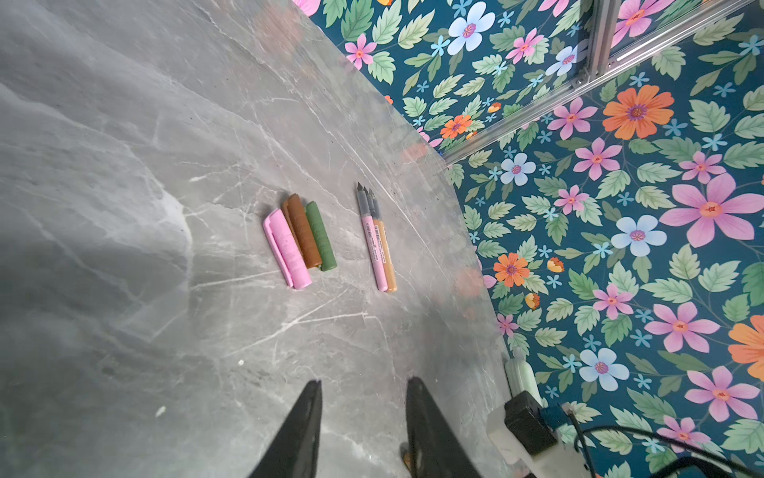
* **gripper approach distance the tan pen at <372, 203>:** 24.7 centimeters
* **fingertips to the green cap at <311, 210>:** 16.1 centimeters
* **L/R of the tan pen at <372, 203> w.r.t. gripper:** right
